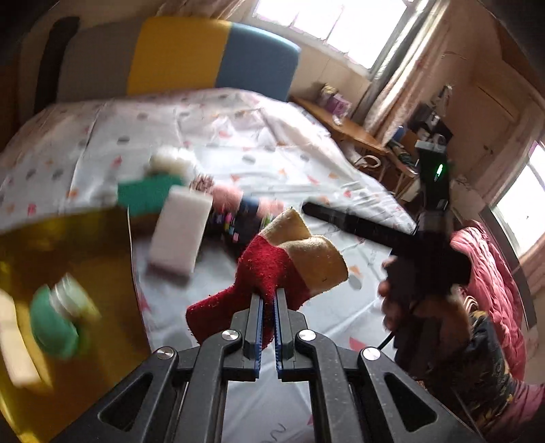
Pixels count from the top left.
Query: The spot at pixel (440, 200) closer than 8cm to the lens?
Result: No
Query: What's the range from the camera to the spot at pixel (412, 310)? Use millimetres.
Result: 148mm
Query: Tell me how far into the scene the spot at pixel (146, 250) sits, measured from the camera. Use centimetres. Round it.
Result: 23cm
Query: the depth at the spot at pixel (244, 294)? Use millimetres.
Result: 126mm
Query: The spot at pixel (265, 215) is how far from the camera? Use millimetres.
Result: 303mm
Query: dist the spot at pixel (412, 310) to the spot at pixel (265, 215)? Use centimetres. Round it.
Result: 23cm
